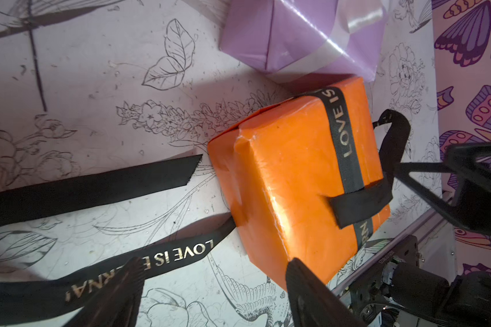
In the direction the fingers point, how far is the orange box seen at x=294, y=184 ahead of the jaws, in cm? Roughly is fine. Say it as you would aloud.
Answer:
Five centimetres
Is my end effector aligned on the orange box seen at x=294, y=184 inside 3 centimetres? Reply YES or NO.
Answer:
NO
